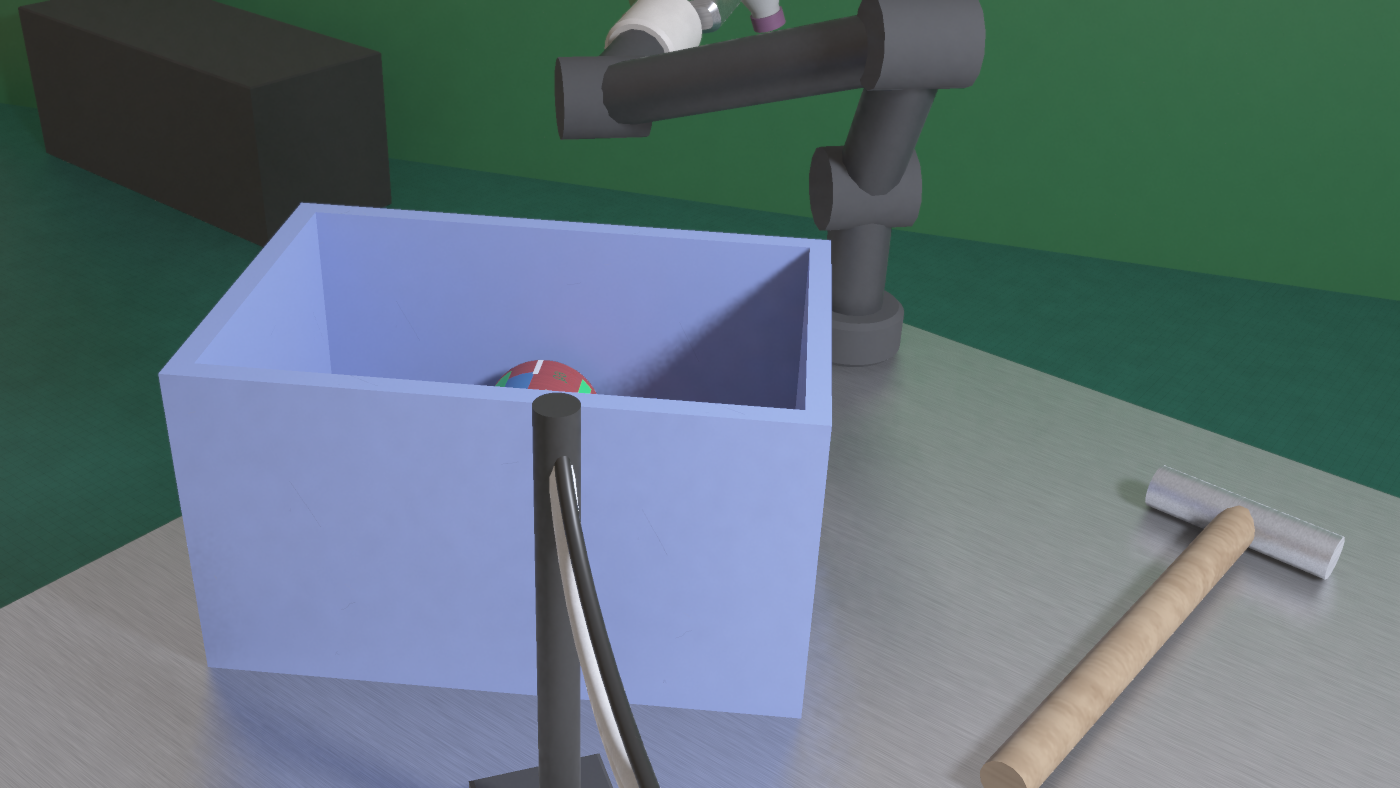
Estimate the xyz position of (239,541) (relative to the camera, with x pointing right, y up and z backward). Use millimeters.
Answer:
(-219, -70, -679)

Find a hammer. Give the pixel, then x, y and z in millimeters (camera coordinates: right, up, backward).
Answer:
[1156,616], at (240, -117, -750)

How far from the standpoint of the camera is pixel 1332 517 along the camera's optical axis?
0.88m

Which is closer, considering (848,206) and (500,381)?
(500,381)

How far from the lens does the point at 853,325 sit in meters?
1.00

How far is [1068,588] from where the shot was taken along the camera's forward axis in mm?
808

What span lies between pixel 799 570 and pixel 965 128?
2830mm

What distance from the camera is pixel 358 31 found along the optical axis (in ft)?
11.88

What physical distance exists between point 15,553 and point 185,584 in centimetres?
167.5

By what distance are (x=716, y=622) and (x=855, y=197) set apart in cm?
38.2

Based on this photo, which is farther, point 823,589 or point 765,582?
point 823,589

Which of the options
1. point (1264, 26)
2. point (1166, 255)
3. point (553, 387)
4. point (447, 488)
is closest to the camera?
point (447, 488)

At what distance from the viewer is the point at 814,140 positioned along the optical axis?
345.0 centimetres

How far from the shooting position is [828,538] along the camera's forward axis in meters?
0.84

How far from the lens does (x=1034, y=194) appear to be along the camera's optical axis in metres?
3.38

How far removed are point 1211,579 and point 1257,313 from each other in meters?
2.60

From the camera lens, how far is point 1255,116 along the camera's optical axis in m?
3.16

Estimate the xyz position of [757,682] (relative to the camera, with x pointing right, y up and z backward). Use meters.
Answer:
(0.028, -0.141, -0.697)
